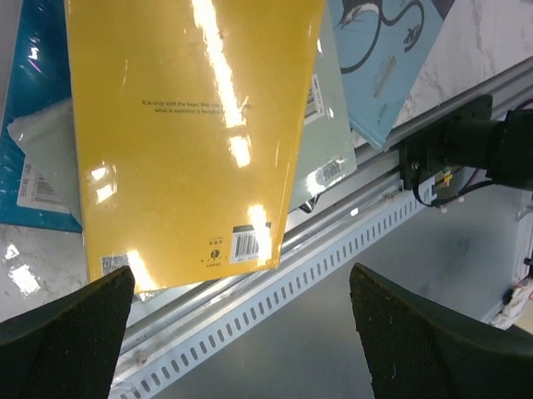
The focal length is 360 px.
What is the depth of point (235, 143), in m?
0.236
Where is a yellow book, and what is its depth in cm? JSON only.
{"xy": [189, 88], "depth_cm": 20.8}
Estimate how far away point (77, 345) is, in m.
0.097
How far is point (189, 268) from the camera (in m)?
0.263
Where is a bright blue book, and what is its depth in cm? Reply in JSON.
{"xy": [384, 37], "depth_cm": 34.2}
